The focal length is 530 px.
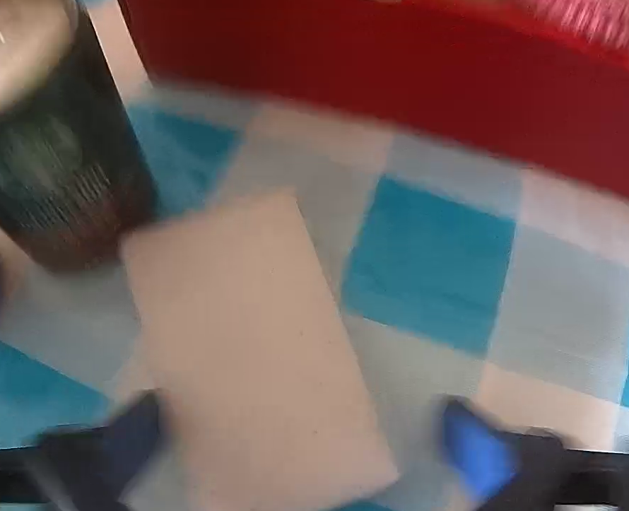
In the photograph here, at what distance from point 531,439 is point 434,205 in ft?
0.35

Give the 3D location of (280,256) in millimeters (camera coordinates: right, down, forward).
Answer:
(-9, 0, 146)

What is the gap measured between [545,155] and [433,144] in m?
0.04

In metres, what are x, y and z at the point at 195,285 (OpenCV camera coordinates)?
(-0.033, 0.008, 0.143)

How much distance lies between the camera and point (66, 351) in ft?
0.53

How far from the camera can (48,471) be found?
0.253 feet

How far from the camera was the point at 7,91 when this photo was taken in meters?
0.10

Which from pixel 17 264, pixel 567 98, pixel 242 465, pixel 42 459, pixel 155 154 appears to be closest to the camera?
pixel 42 459

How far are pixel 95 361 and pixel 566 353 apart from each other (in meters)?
0.16

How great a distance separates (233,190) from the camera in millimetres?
189

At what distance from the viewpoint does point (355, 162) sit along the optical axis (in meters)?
0.20

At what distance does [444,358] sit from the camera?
16.5cm

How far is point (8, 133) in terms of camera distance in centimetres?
10.1

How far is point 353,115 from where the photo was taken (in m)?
0.20

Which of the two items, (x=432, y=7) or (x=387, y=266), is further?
(x=387, y=266)

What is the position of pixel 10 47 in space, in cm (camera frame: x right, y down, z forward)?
(-6.9, -4.9, 10.0)

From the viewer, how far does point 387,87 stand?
0.585 ft

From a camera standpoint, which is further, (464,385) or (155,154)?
(155,154)

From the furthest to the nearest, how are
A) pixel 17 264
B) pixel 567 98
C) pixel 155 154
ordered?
pixel 155 154
pixel 17 264
pixel 567 98

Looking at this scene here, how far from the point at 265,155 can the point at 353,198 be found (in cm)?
3.7

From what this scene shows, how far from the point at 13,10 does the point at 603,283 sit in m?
0.21

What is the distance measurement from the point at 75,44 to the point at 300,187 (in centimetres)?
10.0

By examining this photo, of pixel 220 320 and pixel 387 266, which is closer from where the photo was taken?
pixel 220 320
